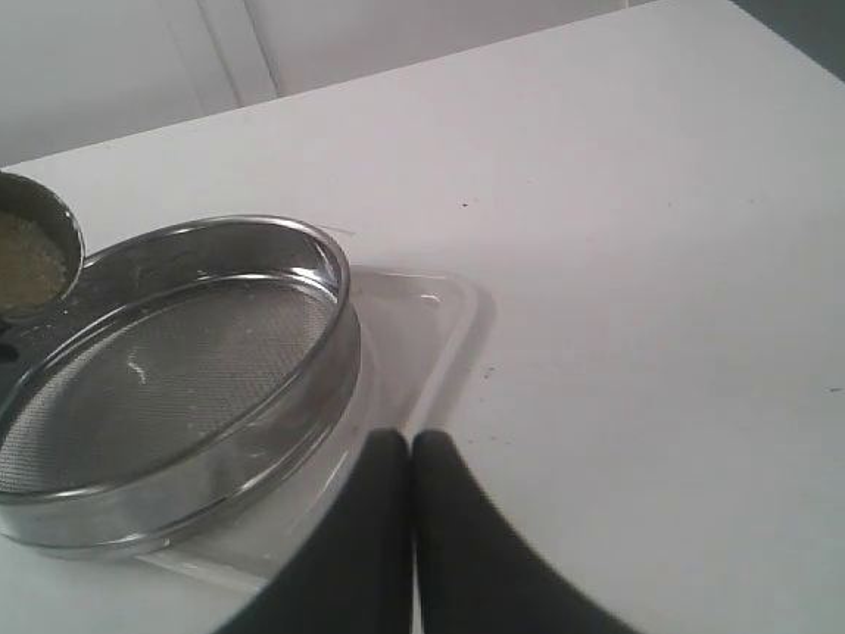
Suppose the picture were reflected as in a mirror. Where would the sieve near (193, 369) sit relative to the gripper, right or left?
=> right
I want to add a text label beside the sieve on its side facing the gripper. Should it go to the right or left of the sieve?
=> right
